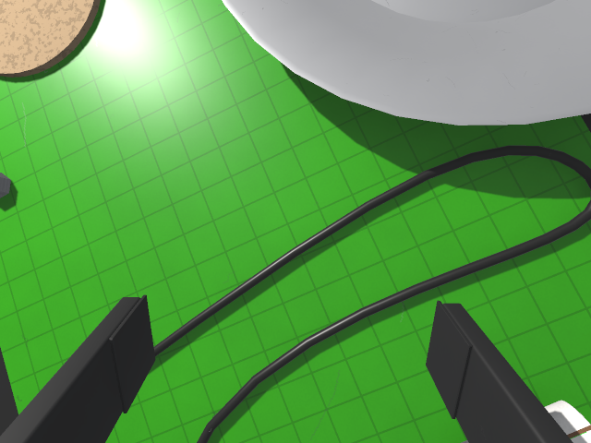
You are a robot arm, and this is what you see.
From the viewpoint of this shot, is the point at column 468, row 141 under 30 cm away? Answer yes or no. yes
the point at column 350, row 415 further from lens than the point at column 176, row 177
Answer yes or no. no
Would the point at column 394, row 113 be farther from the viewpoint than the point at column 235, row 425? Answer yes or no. no
